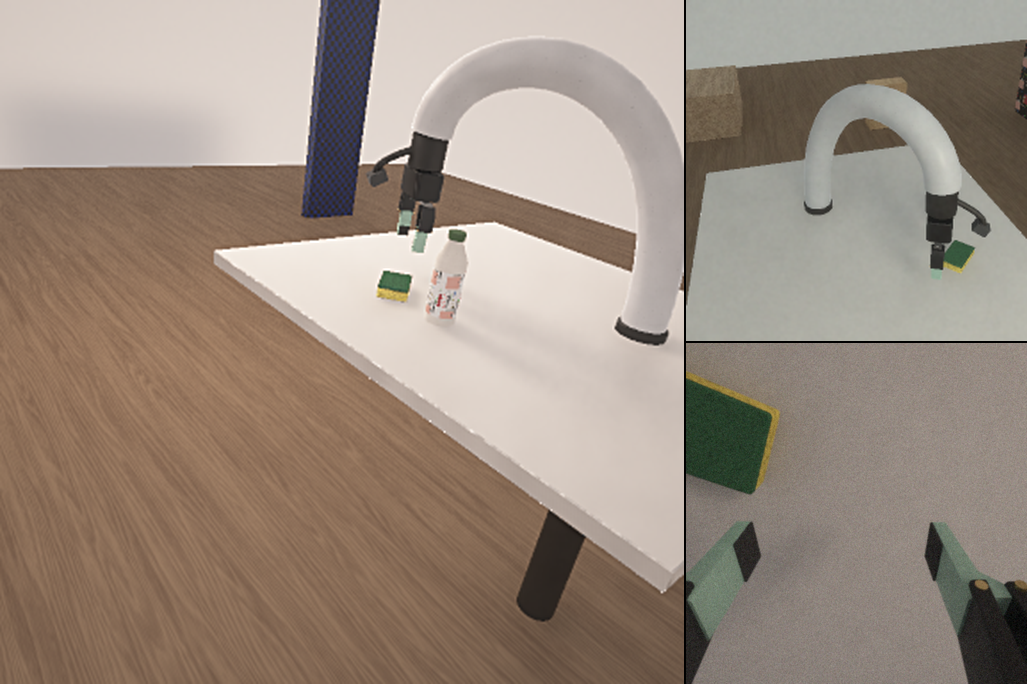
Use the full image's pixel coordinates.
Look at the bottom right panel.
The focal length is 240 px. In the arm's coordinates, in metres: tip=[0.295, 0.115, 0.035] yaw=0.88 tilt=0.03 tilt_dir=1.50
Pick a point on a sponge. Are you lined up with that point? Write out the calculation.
Sponge: at (701, 427)
Spot straight below the gripper: (847, 489)
Error right in the picture ≈ -0.086 m
Error up in the picture ≈ 0.052 m
Picture right, in the arm's axes = (cos(yaw), sin(yaw)) = (cos(0.88), sin(0.88)) = (0.637, 0.771)
Picture up, in the arm's axes = (-sin(yaw), cos(yaw)) = (-0.771, 0.637)
Move = error right · picture right + error up · picture up = -0.086 · (0.637, 0.771) + 0.052 · (-0.771, 0.637) = (-0.095, -0.033) m
New position = tip + move = (0.295, 0.115) + (-0.095, -0.033) = (0.200, 0.082) m
Length of the move = √((-0.095)² + (-0.033)²) = 0.101 m
Lined up (within 0.02 m)? 0.101 ≥ 0.02, so no
